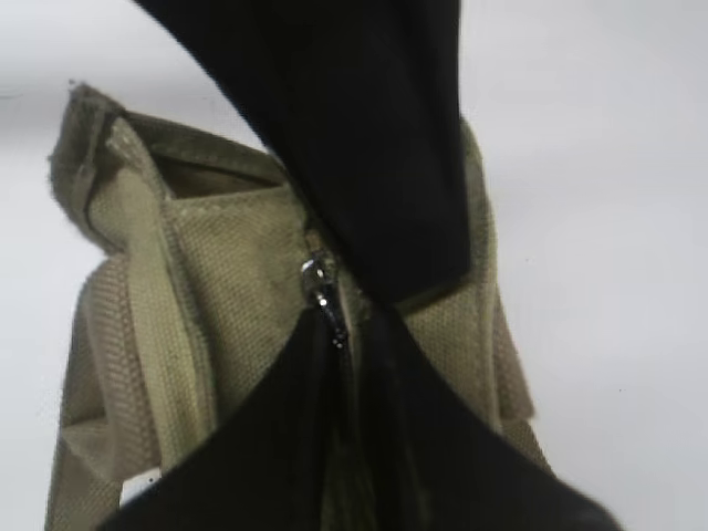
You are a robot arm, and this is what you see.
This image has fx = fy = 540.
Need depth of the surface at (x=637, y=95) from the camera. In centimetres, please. 39.4 cm
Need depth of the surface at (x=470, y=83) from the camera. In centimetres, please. 37.5 cm
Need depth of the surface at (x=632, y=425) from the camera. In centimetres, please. 30.1 cm
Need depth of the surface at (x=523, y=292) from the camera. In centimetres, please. 32.3 cm
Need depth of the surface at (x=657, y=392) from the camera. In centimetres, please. 31.0 cm
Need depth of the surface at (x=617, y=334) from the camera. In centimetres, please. 32.1 cm
